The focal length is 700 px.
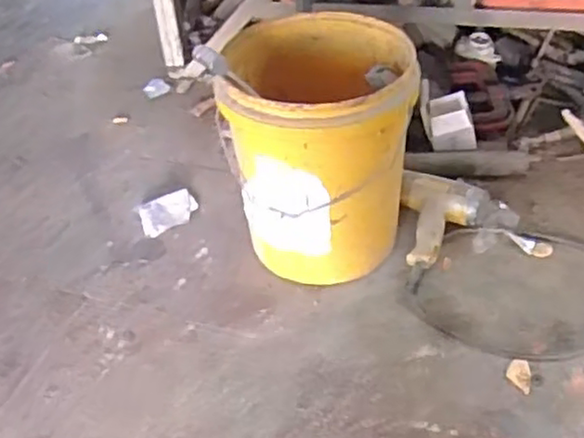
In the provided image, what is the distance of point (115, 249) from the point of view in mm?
1301

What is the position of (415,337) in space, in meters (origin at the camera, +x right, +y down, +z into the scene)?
(0.194, 0.186, 1.090)

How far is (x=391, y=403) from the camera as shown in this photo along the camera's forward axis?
1014 mm

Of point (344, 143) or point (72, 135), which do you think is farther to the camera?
point (72, 135)

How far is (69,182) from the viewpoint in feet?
4.79

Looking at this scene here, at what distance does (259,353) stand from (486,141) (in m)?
0.69

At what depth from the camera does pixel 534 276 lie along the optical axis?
46.32 inches

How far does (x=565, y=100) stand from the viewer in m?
1.57

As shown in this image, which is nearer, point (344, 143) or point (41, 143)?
point (344, 143)

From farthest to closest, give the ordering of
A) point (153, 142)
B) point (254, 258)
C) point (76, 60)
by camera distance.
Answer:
1. point (76, 60)
2. point (153, 142)
3. point (254, 258)

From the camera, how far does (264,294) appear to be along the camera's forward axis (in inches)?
47.05

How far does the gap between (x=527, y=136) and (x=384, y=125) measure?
0.60 m

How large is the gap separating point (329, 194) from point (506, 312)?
352 mm

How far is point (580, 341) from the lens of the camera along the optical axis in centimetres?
107.6

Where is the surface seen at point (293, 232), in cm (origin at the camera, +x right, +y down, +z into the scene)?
(0.3, 2.2, 112.3)

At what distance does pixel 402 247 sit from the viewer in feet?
4.03

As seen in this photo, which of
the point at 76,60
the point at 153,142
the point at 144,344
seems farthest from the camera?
the point at 76,60

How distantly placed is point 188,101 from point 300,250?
70.0 centimetres

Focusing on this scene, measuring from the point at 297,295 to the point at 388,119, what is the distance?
1.161 ft

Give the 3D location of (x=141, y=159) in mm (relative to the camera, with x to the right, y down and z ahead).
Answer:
(-322, -129, 1512)

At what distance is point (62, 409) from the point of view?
3.434 ft

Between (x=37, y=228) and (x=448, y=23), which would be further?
(x=448, y=23)

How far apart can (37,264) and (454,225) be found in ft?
2.48
